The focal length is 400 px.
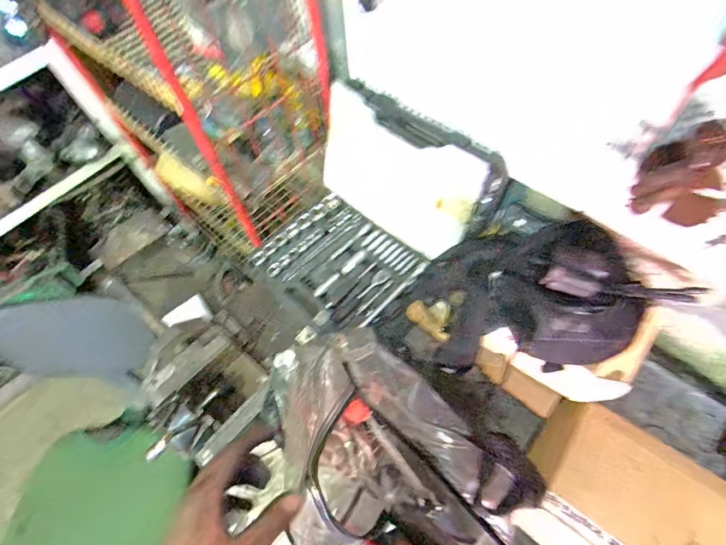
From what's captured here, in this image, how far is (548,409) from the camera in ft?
2.251

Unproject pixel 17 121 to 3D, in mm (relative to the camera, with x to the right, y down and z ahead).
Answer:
(-1023, -447, 1181)

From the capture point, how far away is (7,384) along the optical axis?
143.5cm

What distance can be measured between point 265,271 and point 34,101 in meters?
0.953

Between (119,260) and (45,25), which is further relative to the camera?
(119,260)

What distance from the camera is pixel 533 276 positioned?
639 mm

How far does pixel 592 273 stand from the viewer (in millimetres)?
600

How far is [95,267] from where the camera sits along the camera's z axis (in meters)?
1.469

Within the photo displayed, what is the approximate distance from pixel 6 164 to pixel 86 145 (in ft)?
0.698

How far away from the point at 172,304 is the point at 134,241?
0.281 meters

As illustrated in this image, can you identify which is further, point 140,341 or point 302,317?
point 140,341

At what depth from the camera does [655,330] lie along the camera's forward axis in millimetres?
667

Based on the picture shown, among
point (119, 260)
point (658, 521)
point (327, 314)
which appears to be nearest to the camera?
point (658, 521)

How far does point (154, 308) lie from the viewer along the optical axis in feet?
5.267

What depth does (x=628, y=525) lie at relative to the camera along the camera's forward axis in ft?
1.908

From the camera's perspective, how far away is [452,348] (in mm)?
709

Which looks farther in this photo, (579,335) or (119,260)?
(119,260)

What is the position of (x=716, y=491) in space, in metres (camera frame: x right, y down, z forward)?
(0.505, 0.313, 0.569)

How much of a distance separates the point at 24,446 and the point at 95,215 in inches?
34.41

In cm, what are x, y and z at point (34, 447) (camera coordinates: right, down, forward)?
(-119.9, 63.8, 145.5)

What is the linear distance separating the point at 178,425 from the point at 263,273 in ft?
1.141

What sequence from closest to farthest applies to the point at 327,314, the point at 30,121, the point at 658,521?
1. the point at 658,521
2. the point at 327,314
3. the point at 30,121

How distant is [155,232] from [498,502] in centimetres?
147.9
